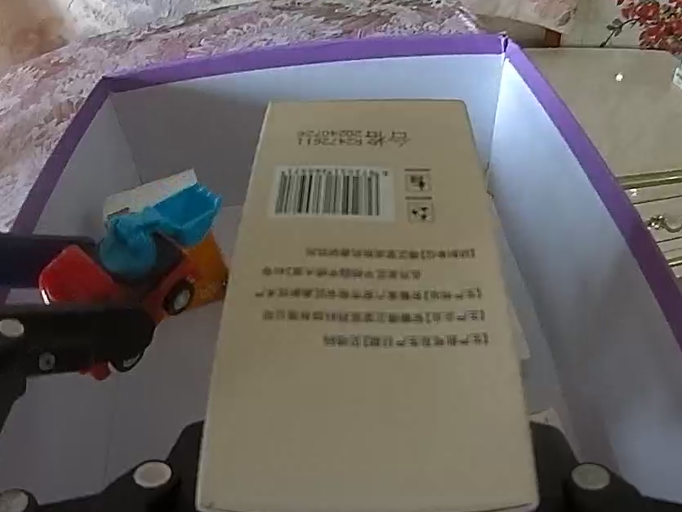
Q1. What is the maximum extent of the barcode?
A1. At its longest, the barcode measures roughly 2.3 cm.

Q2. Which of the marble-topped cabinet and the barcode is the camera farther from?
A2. When the marble-topped cabinet and the barcode are compared by camera distance, the farther is the marble-topped cabinet.

